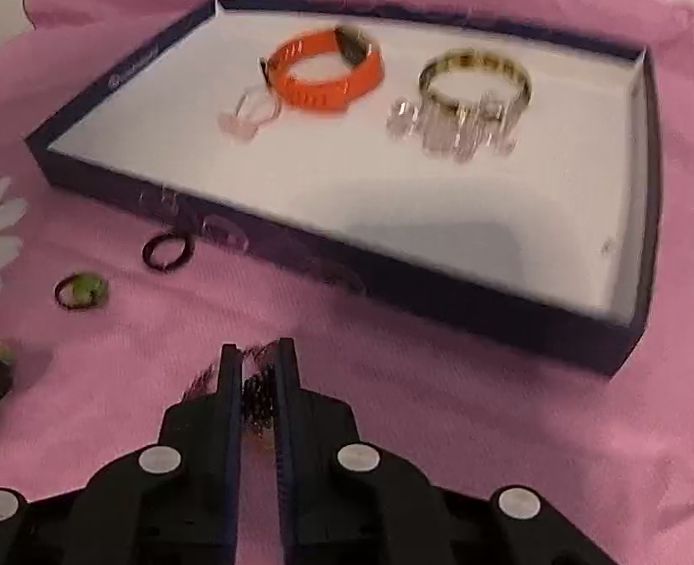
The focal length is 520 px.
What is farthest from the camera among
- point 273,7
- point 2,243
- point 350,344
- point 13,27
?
point 13,27

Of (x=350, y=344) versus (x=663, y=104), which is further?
(x=663, y=104)

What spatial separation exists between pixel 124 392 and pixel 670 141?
0.280m

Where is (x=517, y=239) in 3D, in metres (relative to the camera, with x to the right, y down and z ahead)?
(0.069, -0.016, 0.200)

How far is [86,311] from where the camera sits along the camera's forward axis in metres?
0.197

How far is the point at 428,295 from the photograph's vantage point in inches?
6.71

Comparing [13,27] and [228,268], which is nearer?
[228,268]

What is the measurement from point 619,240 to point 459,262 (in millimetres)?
71

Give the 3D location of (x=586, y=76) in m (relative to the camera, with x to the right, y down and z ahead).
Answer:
(0.140, -0.110, 0.256)

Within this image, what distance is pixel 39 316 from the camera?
19.6 cm

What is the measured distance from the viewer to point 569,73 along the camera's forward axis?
0.259 meters

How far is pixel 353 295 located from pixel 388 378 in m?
0.036

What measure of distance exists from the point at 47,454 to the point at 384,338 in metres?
0.126

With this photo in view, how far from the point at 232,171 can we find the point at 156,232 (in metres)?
0.049

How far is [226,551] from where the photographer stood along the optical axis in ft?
0.216

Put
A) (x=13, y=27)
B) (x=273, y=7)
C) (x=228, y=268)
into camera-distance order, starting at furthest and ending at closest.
1. (x=13, y=27)
2. (x=273, y=7)
3. (x=228, y=268)

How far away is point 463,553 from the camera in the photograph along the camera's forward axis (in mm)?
71

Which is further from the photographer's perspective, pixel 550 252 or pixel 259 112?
pixel 259 112

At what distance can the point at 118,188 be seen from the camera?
0.217m

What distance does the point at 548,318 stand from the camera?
15.0 cm

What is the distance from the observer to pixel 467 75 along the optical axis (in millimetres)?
272

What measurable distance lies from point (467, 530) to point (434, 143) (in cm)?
19.6

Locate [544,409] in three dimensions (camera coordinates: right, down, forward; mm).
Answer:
(64, 41, 157)
